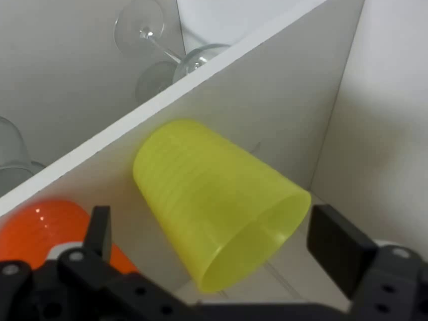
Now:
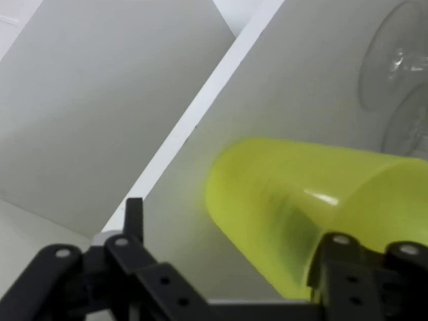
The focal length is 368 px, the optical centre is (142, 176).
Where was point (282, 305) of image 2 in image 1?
on the gripper
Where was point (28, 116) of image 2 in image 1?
out of view
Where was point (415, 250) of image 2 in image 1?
on the gripper
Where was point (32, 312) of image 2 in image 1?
on the gripper
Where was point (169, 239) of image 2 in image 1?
out of view
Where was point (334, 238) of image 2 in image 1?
on the gripper
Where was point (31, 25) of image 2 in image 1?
out of view
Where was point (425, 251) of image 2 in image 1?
on the gripper
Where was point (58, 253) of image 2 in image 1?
on the gripper
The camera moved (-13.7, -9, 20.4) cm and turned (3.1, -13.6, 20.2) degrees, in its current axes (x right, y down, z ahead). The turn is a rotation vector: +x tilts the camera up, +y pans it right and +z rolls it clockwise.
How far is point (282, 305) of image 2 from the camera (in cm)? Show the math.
In image 1: it moves with the camera, so can't triangulate
Depth ≈ 9.5 cm
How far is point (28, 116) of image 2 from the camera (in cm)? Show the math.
In image 1: out of view, so can't triangulate
Depth ≈ 40.3 cm
